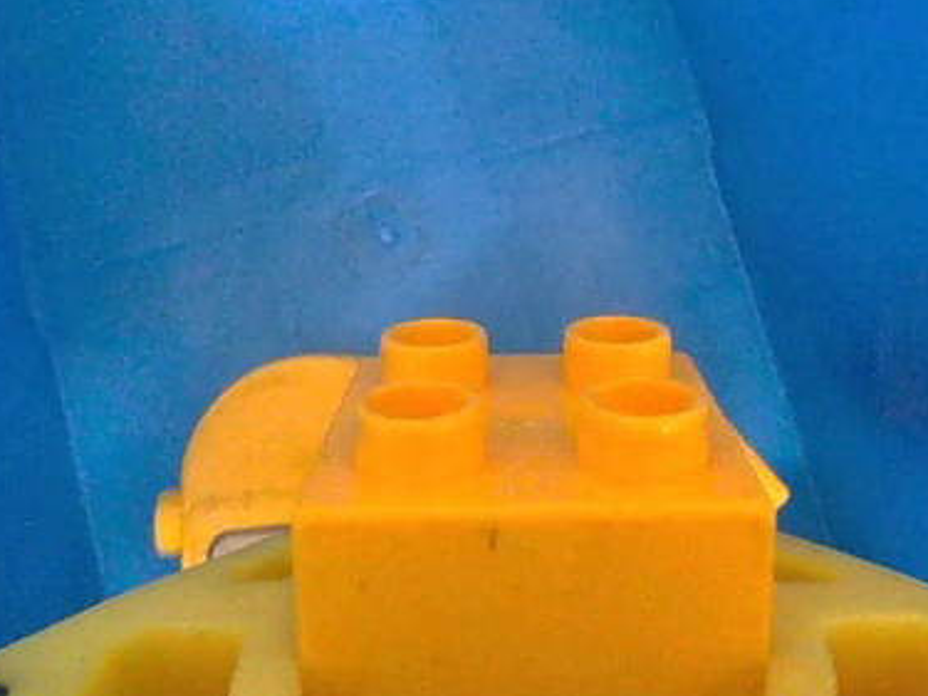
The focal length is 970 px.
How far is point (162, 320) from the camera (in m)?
0.174
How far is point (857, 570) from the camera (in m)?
0.078
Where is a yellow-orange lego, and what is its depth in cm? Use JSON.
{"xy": [535, 538], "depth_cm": 6.2}
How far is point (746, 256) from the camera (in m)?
0.175
